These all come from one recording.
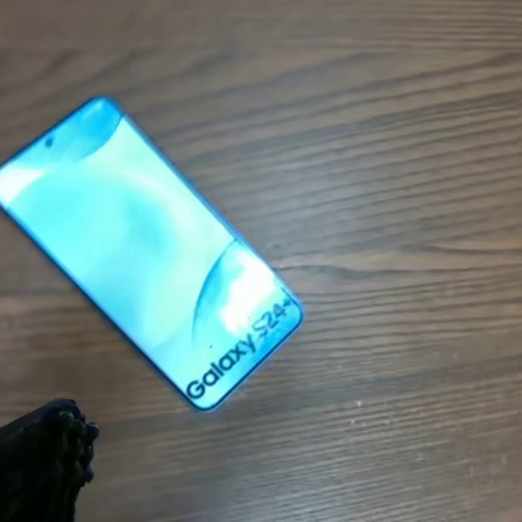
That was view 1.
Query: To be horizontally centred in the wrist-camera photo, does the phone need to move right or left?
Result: right
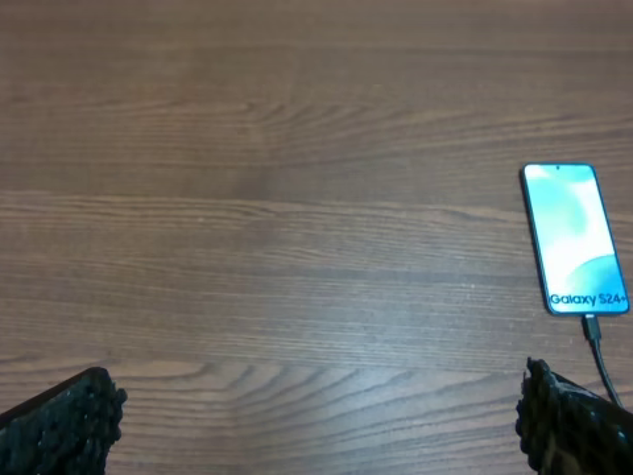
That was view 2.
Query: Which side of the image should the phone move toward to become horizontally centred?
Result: left
